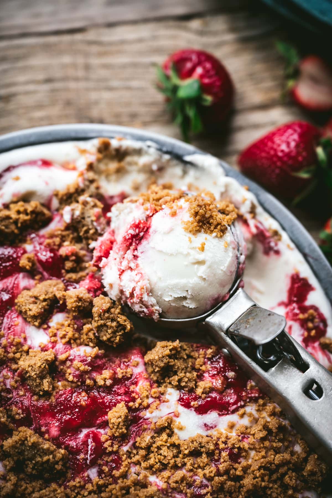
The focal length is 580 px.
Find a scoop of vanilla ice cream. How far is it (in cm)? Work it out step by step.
Location: (166, 263)
Endpoints: (113, 245), (232, 283)
Apparent size = sqrt((232 - 113)^2 + (283 - 245)^2) = 125 px
True size ≈ 4.9 cm
Depth = focal length * true size / apparent size = 580 * 4.9 / 125 = 22.7 cm
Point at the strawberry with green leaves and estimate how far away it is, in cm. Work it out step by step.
Location: (195, 89)
Endpoints: (180, 51), (210, 127)
Apparent size = sqrt((210 - 180)^2 + (127 - 51)^2) = 82 px
True size ≈ 4.1 cm
Depth = focal length * true size / apparent size = 580 * 4.1 / 82 = 29.0 cm
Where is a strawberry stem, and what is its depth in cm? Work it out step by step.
Location: (183, 100)
Endpoints: (158, 65), (199, 131)
Apparent size = sqrt((199 - 158)^2 + (131 - 65)^2) = 78 px
True size ≈ 3.8 cm
Depth = focal length * true size / apparent size = 580 * 3.8 / 78 = 28.3 cm
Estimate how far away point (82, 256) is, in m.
0.242
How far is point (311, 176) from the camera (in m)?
0.283
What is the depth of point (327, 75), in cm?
30.6
